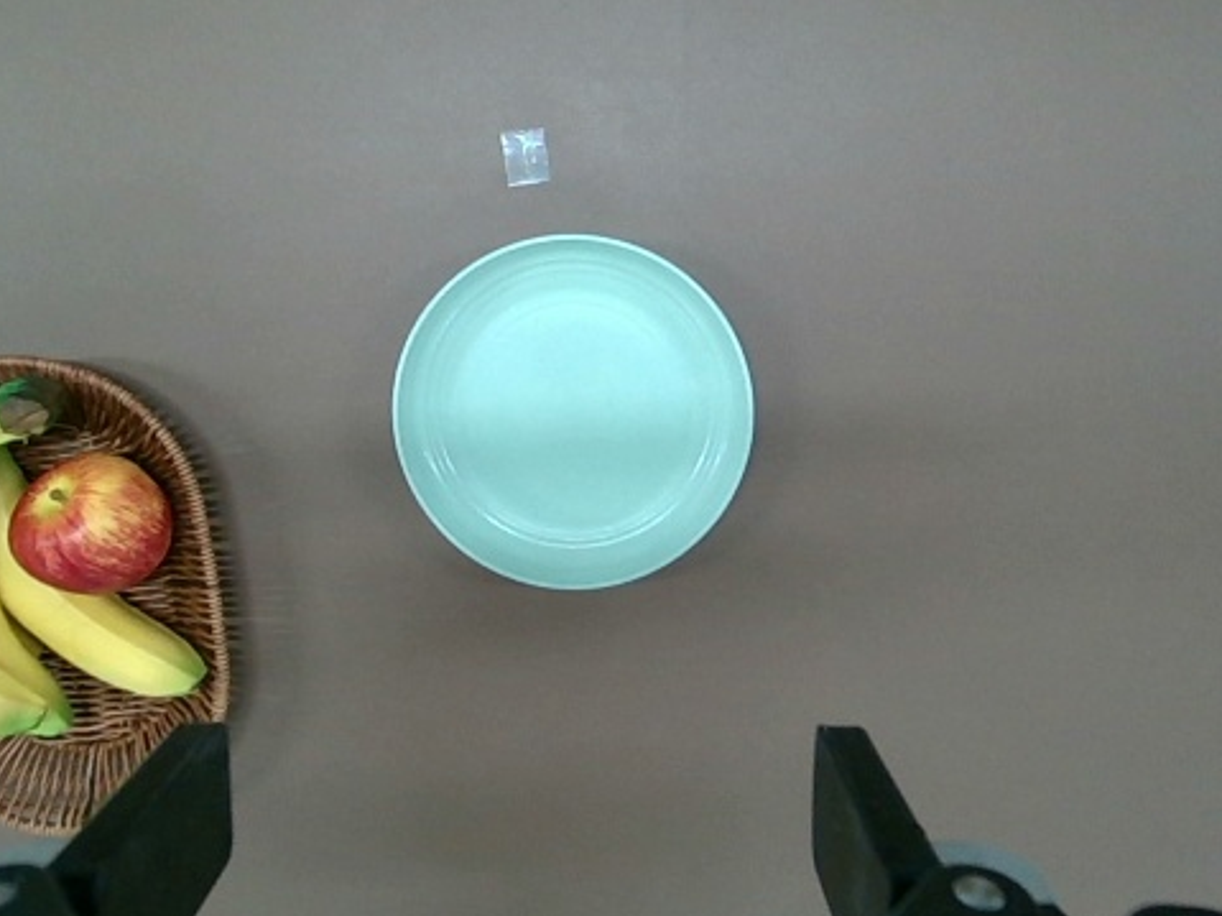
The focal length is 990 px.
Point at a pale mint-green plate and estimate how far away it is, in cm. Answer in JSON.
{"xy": [570, 394], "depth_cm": 56.0}
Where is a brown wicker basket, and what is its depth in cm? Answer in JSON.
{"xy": [36, 784], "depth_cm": 58.0}
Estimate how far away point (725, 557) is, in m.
0.577
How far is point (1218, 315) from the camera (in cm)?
55.3
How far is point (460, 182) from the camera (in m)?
0.552
